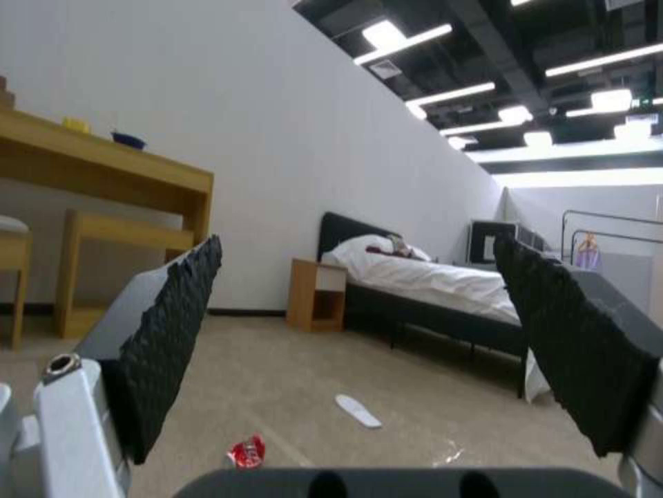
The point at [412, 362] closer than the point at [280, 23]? yes
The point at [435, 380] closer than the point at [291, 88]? yes
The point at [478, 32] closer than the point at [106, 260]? no
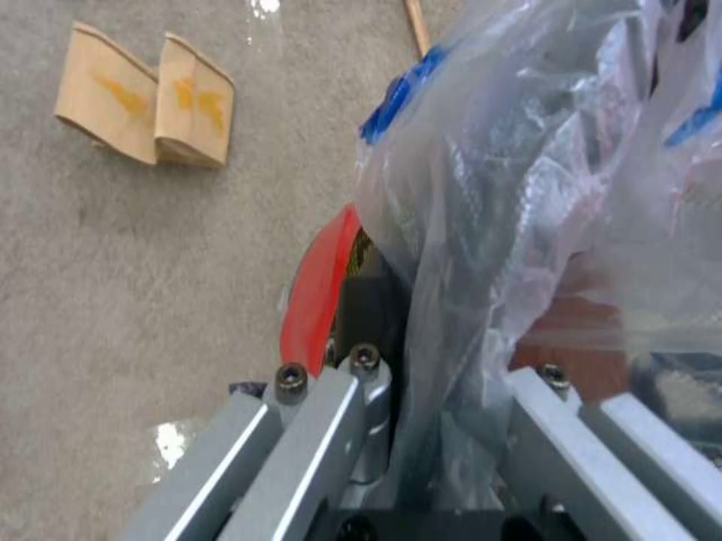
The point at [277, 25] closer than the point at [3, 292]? no
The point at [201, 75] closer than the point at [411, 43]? yes
